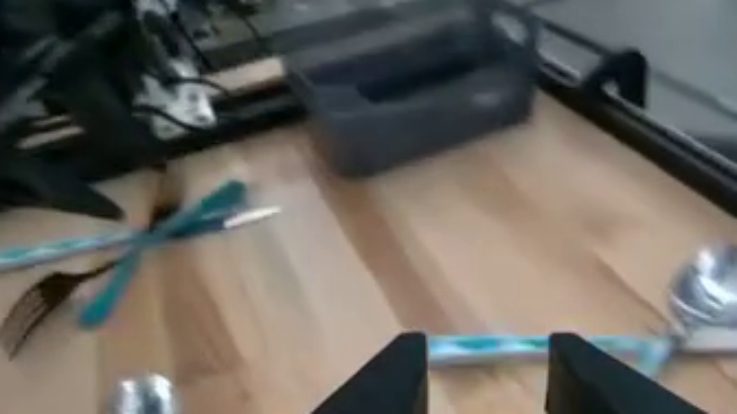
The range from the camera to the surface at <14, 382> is 436 mm.
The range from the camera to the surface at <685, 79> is 2458 mm.
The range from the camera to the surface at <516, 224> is 479 mm.
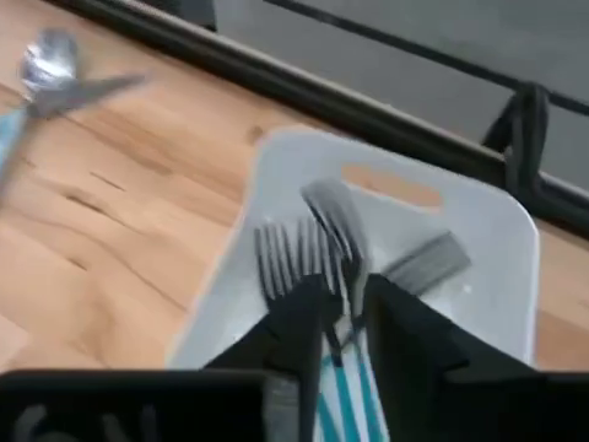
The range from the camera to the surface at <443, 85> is 1486 mm.
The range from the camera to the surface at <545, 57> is 1634 mm.
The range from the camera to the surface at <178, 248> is 253 mm.
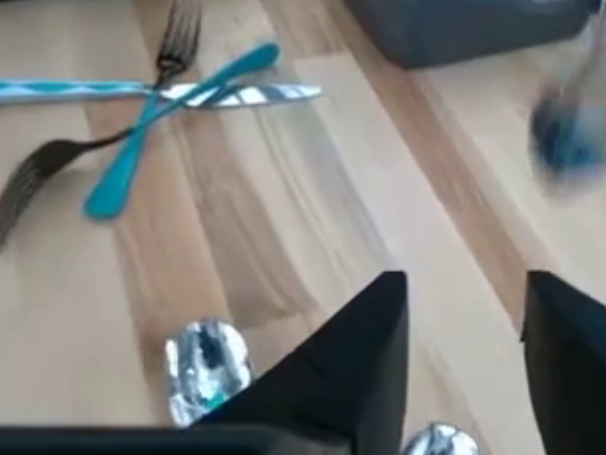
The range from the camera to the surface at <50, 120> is 395 mm.
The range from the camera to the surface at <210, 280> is 335 mm.
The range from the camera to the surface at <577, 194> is 378 mm.
